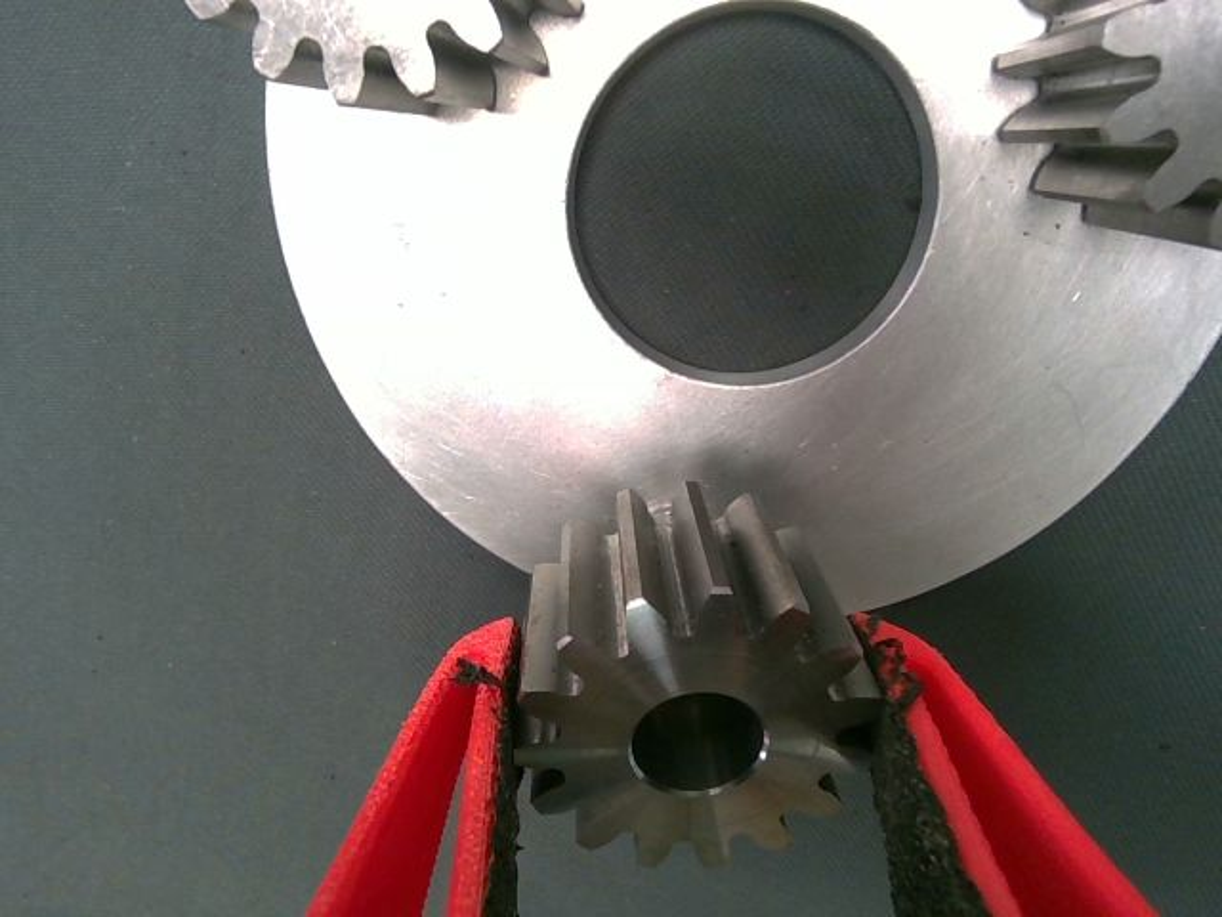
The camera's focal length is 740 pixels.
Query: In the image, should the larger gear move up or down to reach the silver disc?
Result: Up.
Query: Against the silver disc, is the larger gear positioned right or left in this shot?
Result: Right.
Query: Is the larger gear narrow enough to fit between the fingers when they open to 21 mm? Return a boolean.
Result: False
